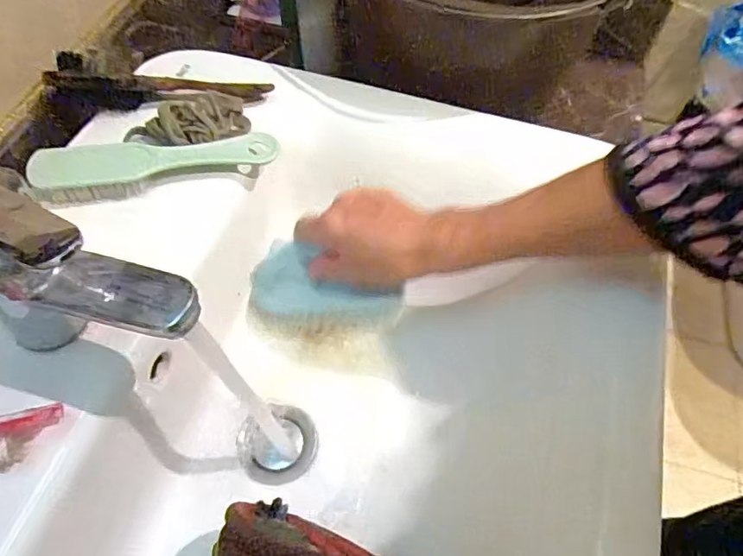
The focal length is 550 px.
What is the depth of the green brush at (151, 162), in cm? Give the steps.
Opposite edges: (25, 179), (277, 157)
Real size across the line of sight ~ 16.7 cm
Size in the image = sqrt((277 - 25)**2 + (179 - 157)**2) = 253 px
Depth = focal length * real size / size in the image = 550 * 16.7 / 253 = 36.3 cm
